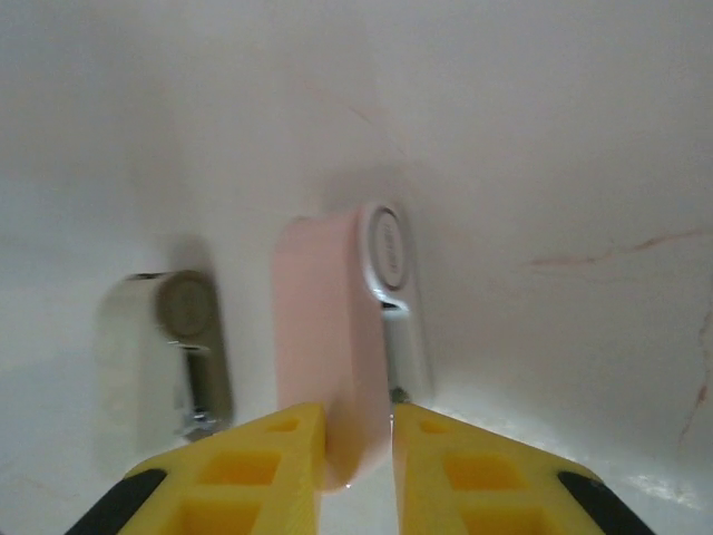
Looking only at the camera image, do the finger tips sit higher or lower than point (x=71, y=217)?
Lower.

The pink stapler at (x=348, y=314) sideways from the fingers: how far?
Left by 0.3 centimetres.

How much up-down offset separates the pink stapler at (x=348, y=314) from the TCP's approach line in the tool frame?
Up by 2.1 centimetres.

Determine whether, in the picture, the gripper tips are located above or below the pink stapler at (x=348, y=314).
Below.

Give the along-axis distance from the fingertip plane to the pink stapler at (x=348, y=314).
Approx. 1.1 centimetres.

